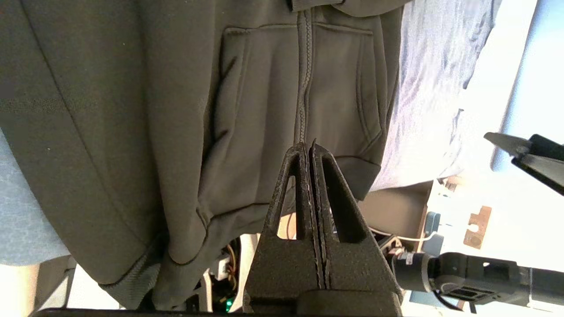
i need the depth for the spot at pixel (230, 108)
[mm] 215 millimeters.
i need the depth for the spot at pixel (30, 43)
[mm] 129 millimeters.
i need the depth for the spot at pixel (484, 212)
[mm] 1498 millimeters.
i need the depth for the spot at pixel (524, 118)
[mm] 1313 millimeters.
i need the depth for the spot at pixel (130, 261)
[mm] 221 millimeters.
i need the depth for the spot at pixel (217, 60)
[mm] 209 millimeters.
